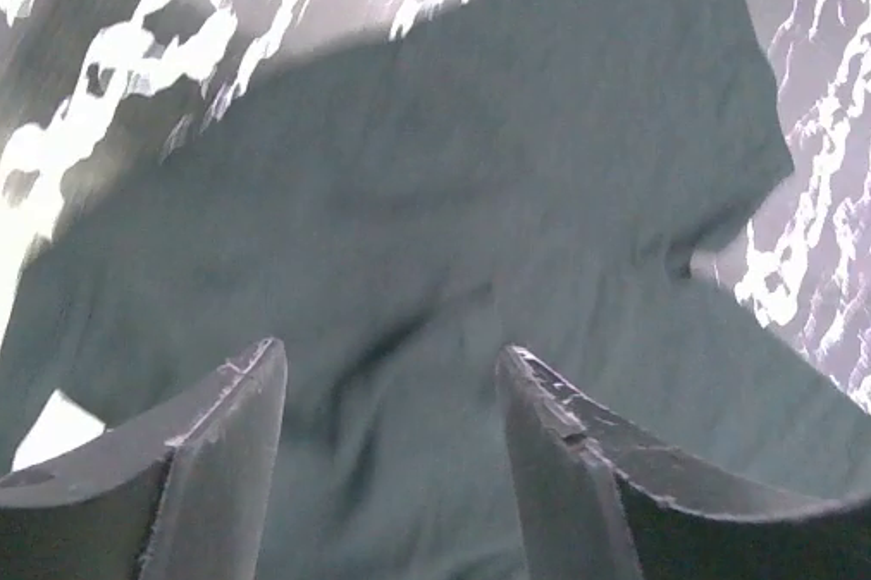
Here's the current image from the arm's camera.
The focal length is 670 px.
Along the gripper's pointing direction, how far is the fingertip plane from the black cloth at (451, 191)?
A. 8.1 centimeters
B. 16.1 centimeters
B.
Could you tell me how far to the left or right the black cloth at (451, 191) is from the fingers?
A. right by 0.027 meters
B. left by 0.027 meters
A.
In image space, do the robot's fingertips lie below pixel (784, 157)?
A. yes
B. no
A.
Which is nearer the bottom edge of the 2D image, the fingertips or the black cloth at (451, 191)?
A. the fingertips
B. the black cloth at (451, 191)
A.
